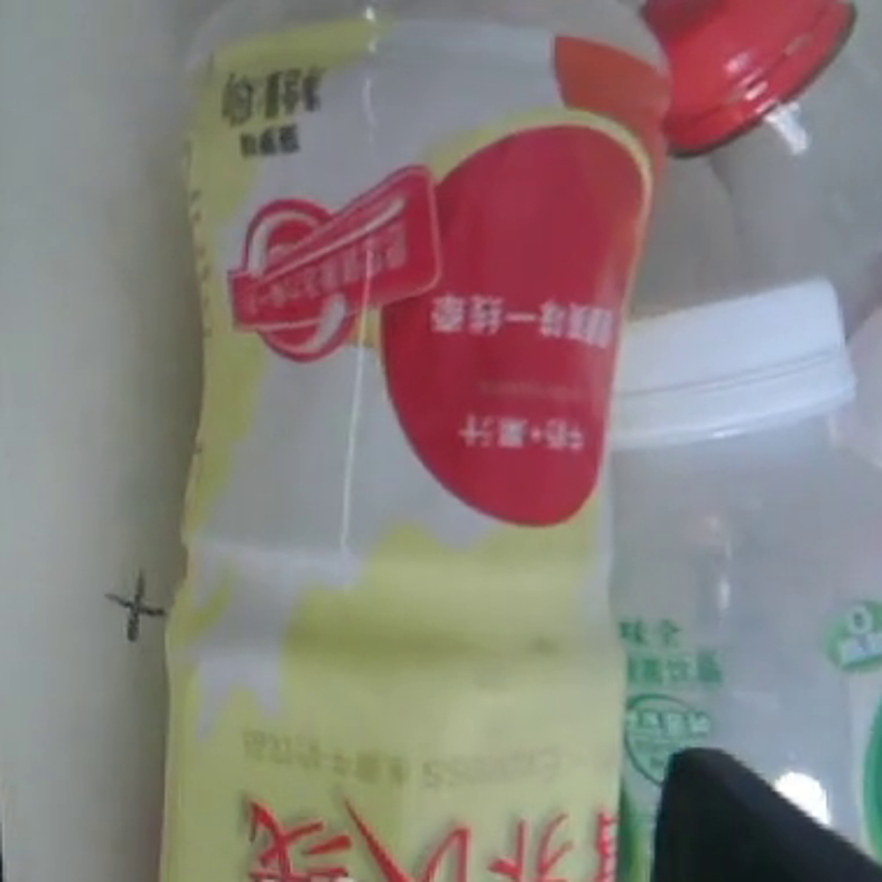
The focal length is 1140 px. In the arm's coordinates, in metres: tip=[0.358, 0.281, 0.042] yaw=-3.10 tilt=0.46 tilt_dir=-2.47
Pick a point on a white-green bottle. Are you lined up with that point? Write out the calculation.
White-green bottle: at (748, 699)
Going straight down, the gripper lands at: (332, 825)
Gap right in the picture ≈ 0.061 m
Gap up in the picture ≈ 0.007 m
Picture right, in the arm's axes = (cos(yaw), sin(yaw)) = (cos(-3.10), sin(-3.10)) = (-0.999, -0.042)
Picture up, in the arm's axes = (-sin(yaw), cos(yaw)) = (0.042, -0.999)
Move = gap right * picture right + gap up * picture up = 0.061 * (-0.999, -0.042) + 0.007 * (0.042, -0.999) = (-0.061, -0.010) m
Target = tip + move = (0.358, 0.281) + (-0.061, -0.010) = (0.297, 0.271) m
Length of the move = sqrt((-0.061)^2 + (-0.010)^2) = 0.062 m
Lined up (within 0.02 m)? 0.062 >= 0.02, so no
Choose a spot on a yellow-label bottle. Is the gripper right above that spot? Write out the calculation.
Yellow-label bottle: at (400, 699)
Going straight down, the gripper lands at: (332, 825)
Gap right in the picture ≈ 0.007 m
Gap up in the picture ≈ 0.013 m
Picture right, in the arm's axes = (cos(yaw), sin(yaw)) = (cos(-3.10), sin(-3.10)) = (-0.999, -0.042)
Picture up, in the arm's axes = (-sin(yaw), cos(yaw)) = (0.042, -0.999)
Move = gap right * picture right + gap up * picture up = 0.007 * (-0.999, -0.042) + 0.013 * (0.042, -0.999) = (-0.006, -0.013) m
Target = tip + move = (0.358, 0.281) + (-0.006, -0.013) = (0.352, 0.268) m
Length of the move = sqrt((-0.006)^2 + (-0.013)^2) = 0.014 m
Lined up (within 0.02 m)? 0.014 < 0.02, so yes
